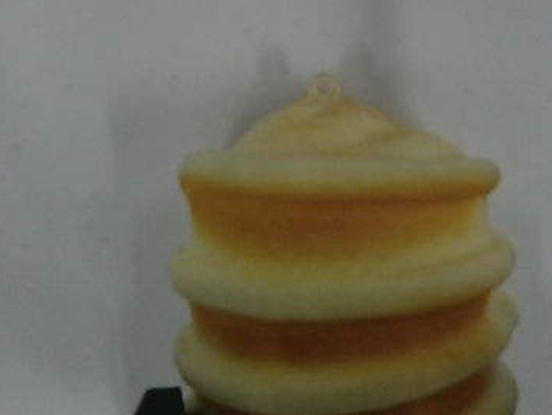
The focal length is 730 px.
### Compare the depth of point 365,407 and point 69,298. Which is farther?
Point 69,298 is the farther one.

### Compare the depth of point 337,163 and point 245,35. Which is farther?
Point 245,35 is the farther one.

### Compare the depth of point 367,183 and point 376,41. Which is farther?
Point 376,41 is the farther one.

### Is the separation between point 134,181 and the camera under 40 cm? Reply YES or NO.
YES

